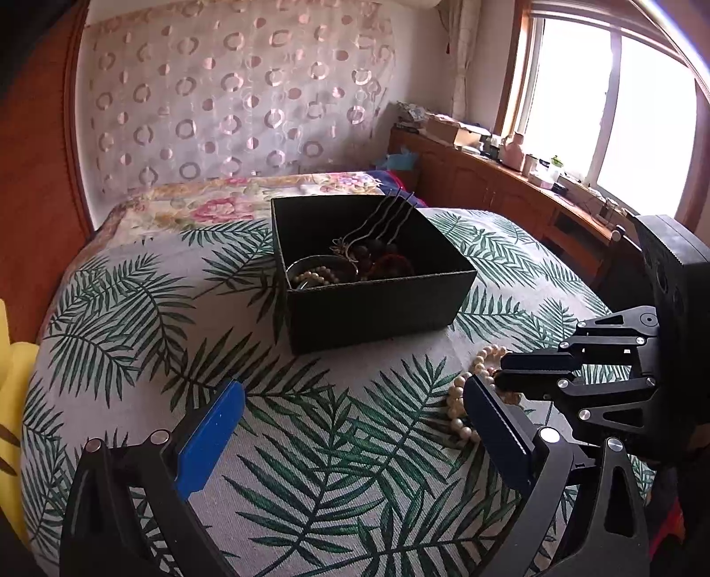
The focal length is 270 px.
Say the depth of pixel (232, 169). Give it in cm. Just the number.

167

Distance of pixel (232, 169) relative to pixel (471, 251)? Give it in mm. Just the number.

1927

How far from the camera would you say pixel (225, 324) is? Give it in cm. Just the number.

18

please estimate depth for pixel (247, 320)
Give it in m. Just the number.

0.19

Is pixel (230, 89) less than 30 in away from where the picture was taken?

No

